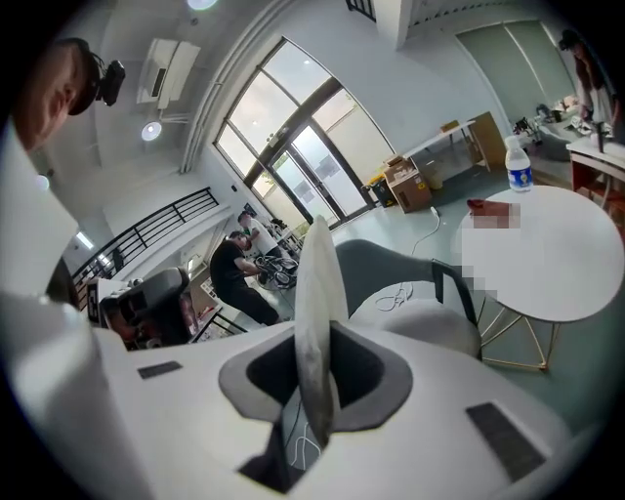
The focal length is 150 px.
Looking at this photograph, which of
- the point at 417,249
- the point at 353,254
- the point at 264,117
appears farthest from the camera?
the point at 264,117

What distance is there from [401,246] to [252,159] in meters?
4.14

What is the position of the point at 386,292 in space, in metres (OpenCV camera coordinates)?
(0.593, 0.379, 1.192)

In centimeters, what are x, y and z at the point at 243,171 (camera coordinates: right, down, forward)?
(-218.1, -228.0, 377.7)

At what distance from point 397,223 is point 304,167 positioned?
7.972 feet

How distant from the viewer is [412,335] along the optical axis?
1.403 feet

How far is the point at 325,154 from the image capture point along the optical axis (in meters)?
2.87

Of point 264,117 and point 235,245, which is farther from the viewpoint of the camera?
point 264,117

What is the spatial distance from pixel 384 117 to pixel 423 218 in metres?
1.91

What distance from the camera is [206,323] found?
1588 millimetres

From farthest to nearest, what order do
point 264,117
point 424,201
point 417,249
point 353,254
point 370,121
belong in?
point 264,117
point 370,121
point 424,201
point 417,249
point 353,254

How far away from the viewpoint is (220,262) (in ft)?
4.34

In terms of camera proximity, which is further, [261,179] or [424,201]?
[261,179]

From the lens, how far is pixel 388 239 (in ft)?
6.04

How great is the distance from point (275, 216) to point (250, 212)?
29.78 inches

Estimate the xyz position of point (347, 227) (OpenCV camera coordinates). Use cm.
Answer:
(66.8, -50.3, 331.9)

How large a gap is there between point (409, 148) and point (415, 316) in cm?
285.6

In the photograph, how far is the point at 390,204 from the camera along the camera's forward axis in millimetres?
2672

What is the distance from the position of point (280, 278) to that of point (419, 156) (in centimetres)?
268.5

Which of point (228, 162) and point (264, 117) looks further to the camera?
point (228, 162)

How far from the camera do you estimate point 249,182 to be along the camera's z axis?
12.503ft

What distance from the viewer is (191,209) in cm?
353.2

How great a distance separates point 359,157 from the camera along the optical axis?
106.17 inches
